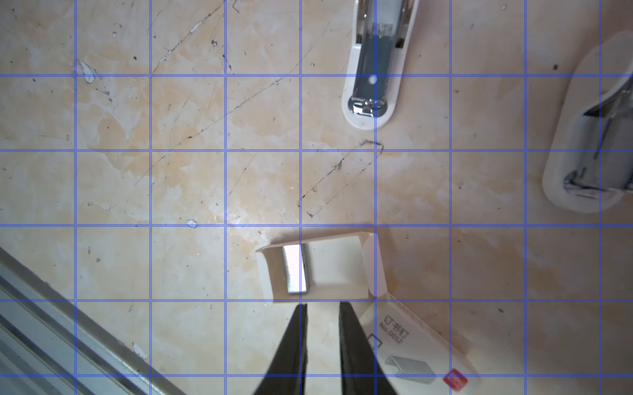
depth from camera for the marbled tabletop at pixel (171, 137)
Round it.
0.15m
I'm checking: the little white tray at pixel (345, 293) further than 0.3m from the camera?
Nope
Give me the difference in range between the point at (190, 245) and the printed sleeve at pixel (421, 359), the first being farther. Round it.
0.04m
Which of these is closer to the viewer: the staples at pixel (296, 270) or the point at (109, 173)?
The staples at pixel (296, 270)
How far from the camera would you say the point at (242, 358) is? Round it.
0.15m
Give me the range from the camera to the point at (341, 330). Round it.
0.08m
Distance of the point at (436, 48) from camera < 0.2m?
Yep
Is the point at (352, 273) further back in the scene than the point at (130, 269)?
Nope
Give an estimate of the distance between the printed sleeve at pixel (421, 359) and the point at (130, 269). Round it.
0.19m
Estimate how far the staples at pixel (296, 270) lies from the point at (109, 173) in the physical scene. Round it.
0.15m
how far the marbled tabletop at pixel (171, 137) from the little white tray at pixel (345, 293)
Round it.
0.14m
